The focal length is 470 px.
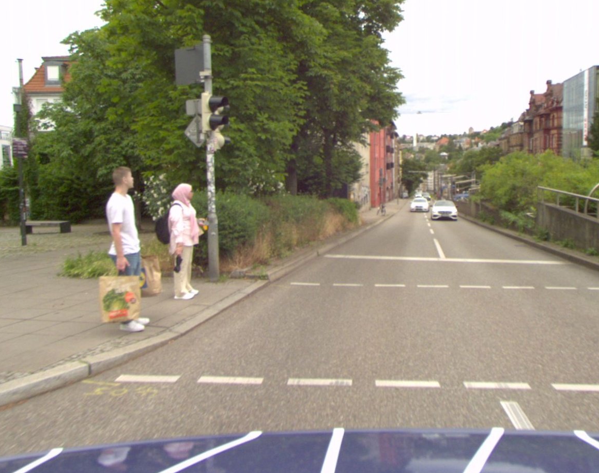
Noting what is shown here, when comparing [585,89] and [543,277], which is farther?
[585,89]

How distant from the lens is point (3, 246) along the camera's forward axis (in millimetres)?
16875

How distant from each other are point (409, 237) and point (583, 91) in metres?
60.4

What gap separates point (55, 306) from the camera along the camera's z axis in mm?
7180

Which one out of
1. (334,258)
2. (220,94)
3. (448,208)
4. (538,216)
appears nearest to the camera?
(220,94)

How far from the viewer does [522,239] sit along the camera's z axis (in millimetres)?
16239

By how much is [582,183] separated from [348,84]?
9.19 m

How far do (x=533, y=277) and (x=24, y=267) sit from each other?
11.1 meters

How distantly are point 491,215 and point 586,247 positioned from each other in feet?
49.7

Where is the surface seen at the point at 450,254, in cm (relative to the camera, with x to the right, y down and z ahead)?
(444, 49, 1320)

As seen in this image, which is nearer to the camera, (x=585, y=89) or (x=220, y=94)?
(x=220, y=94)

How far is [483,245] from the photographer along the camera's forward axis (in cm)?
1594

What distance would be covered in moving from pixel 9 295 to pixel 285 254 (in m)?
4.98

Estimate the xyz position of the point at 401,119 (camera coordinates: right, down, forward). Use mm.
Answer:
(3739, -4192, 16189)

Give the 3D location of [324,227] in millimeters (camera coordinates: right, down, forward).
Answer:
(914, -301, 14638)

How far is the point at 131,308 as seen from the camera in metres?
4.98

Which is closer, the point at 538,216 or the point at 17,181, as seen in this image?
the point at 538,216

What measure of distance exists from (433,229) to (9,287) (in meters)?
19.6

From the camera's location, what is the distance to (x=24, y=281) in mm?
9415

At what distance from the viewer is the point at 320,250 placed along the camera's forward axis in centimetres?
1251

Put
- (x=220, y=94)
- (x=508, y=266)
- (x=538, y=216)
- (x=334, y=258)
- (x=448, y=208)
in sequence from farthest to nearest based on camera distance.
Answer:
(x=448, y=208) > (x=538, y=216) > (x=334, y=258) > (x=508, y=266) > (x=220, y=94)

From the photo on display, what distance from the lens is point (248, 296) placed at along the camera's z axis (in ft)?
24.3

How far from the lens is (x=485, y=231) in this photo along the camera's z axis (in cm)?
2230
